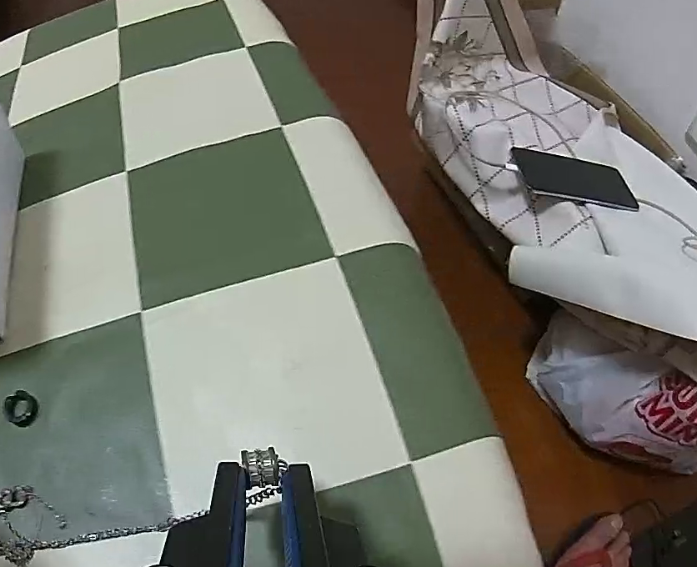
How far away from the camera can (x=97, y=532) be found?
0.133 metres

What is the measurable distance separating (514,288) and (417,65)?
13.07 inches

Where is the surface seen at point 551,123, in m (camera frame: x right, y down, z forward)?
(0.269, -0.211, 0.614)

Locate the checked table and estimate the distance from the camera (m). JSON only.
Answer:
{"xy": [250, 215], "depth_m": 0.201}

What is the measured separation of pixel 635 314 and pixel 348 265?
1.145ft

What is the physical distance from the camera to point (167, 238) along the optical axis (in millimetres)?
195

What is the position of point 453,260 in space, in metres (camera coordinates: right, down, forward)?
(0.152, -0.035, 0.732)

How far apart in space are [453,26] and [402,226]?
0.495 meters

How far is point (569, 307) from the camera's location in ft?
1.665

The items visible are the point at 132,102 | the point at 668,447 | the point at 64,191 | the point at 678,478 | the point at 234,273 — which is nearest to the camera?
the point at 234,273

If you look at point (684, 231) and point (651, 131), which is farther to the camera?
point (651, 131)

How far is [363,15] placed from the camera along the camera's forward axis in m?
1.121

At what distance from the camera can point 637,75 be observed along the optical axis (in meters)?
0.622

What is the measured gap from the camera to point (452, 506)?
0.468 ft

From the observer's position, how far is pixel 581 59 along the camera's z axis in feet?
2.359

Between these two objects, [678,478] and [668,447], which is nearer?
[668,447]

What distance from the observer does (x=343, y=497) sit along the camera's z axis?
0.144m

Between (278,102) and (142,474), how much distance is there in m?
0.181

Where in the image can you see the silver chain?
(100, 536)
